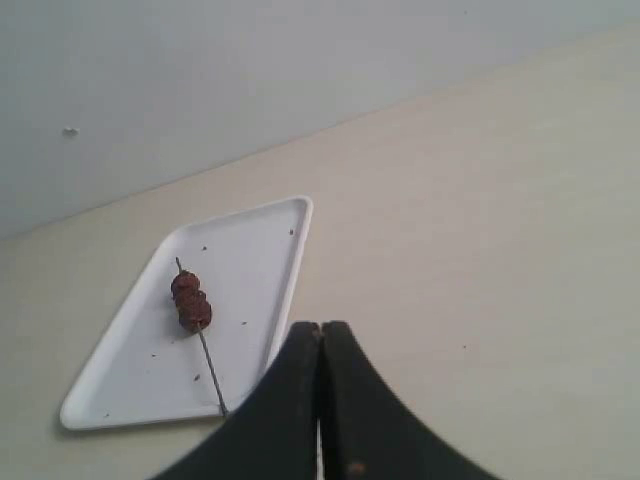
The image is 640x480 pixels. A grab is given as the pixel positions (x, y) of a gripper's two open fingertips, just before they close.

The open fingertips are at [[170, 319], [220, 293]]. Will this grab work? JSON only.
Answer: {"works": true}

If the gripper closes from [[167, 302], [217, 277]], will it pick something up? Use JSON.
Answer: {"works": true}

